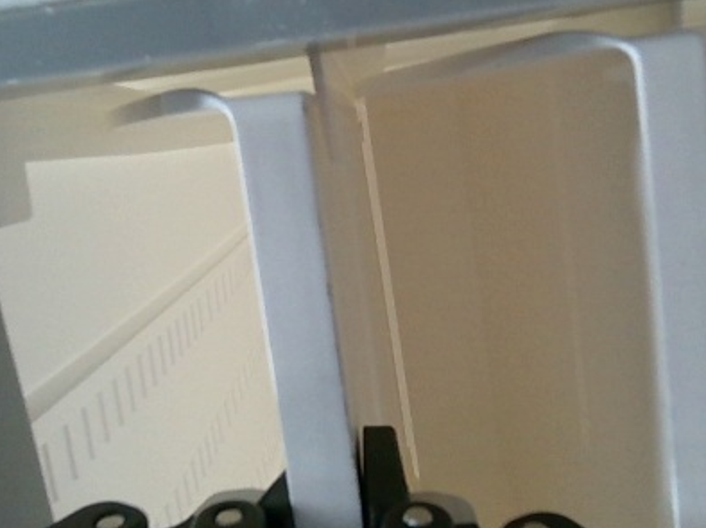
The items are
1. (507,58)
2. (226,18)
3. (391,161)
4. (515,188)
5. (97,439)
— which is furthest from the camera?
(391,161)

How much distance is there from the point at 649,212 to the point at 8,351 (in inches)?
4.74

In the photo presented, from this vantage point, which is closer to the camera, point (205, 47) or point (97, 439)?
point (205, 47)

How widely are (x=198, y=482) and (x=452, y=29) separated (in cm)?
19.8

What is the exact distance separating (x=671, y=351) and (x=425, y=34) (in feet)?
0.23

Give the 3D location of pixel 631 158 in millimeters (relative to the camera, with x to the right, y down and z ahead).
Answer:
(52, -20, 125)

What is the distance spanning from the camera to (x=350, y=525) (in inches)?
4.79

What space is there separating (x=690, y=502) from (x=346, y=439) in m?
0.07

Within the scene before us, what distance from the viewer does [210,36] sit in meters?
0.10

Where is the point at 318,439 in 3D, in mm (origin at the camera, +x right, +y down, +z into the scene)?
(-6, 30, 120)

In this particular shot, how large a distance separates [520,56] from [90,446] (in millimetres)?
141

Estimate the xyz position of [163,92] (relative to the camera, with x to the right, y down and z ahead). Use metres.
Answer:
(-0.034, -0.031, 0.125)

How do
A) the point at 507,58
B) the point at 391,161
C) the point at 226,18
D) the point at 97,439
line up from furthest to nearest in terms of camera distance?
the point at 391,161 > the point at 97,439 > the point at 507,58 > the point at 226,18

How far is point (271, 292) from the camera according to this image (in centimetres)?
11.6

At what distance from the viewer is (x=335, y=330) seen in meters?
0.12

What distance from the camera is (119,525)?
12.0 cm

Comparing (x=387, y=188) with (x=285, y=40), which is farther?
(x=387, y=188)

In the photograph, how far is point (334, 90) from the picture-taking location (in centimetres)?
12.5

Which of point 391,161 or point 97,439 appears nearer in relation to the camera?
point 97,439

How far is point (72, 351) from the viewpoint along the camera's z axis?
0.18m

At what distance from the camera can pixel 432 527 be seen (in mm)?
113

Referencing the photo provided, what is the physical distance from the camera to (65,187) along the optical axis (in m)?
0.18
